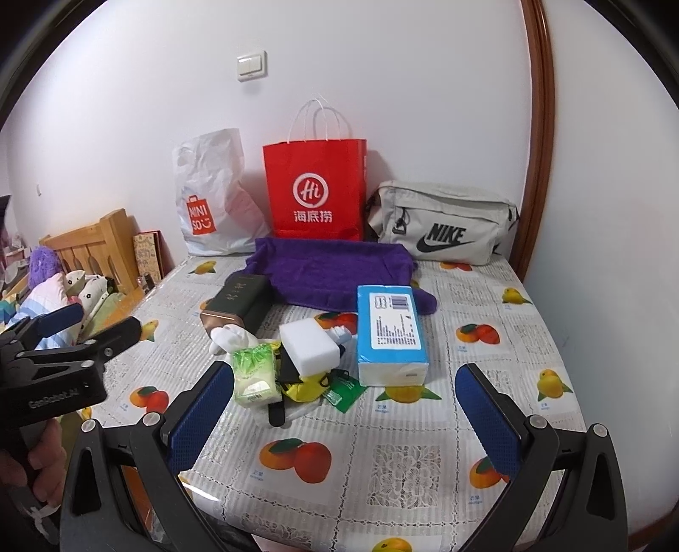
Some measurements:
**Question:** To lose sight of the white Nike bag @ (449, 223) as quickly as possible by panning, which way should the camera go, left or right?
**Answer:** Left

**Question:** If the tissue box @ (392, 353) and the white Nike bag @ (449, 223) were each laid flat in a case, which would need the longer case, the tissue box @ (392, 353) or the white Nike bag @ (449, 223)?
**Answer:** The white Nike bag

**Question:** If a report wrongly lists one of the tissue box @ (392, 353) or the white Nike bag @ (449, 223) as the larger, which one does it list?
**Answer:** The tissue box

